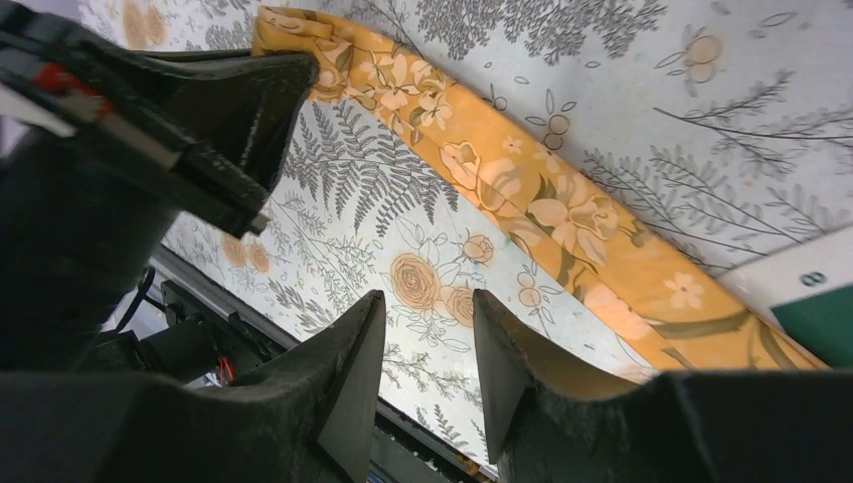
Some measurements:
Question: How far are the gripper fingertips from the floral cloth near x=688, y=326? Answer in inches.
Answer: 4.5 in.

